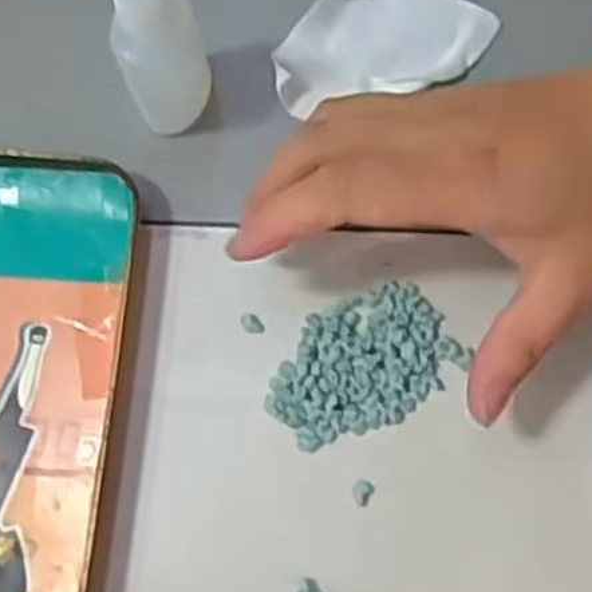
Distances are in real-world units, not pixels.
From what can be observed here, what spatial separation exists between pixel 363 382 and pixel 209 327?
0.055 metres

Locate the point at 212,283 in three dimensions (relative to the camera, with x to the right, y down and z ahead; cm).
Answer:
(-2.8, -0.4, 30.9)

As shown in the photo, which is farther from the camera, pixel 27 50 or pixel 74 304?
pixel 27 50

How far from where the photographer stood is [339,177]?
0.256 meters

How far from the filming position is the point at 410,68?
1.058 feet

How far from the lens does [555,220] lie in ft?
0.826

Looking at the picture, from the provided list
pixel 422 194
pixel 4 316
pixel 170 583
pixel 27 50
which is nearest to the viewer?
pixel 422 194

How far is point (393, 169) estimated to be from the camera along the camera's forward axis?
0.831 feet

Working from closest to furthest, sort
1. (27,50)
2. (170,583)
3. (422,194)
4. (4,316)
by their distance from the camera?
1. (422,194)
2. (170,583)
3. (4,316)
4. (27,50)

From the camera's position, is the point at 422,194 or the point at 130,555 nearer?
the point at 422,194

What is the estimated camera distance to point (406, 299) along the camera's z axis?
11.78 inches

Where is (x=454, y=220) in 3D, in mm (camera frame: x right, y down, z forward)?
(45, -21, 255)

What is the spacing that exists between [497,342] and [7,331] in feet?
0.529

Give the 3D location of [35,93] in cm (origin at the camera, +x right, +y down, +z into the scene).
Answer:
(-12.2, -9.5, 43.4)

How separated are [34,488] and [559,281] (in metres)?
0.174

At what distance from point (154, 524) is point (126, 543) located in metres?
0.010

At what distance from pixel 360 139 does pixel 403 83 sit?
7.0cm

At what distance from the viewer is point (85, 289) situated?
1.008ft

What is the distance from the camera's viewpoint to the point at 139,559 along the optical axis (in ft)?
0.925

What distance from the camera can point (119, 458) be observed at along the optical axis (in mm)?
291

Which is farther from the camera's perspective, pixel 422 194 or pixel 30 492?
pixel 30 492

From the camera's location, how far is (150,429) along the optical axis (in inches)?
11.57

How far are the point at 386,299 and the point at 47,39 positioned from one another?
23.2cm
